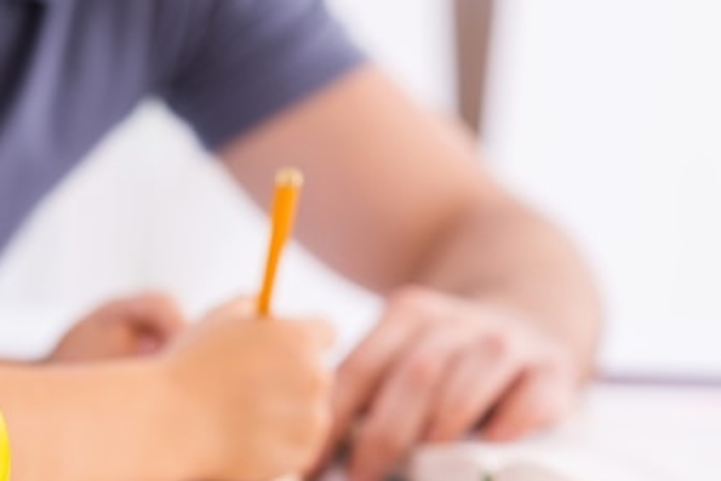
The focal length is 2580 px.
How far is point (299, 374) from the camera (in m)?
1.114
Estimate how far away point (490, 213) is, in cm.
151.2
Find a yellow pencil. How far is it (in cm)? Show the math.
Position in the image: (280, 232)
Opposite edges: (262, 314), (292, 170)
Span in the image = sqrt((292 - 262)^2 + (314 - 170)^2) = 147 px
Actual span ≈ 5.5 cm
Depth = focal length * actual span / span in the image = 2580 * 5.5 / 147 = 96.5 cm
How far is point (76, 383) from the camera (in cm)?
105.5
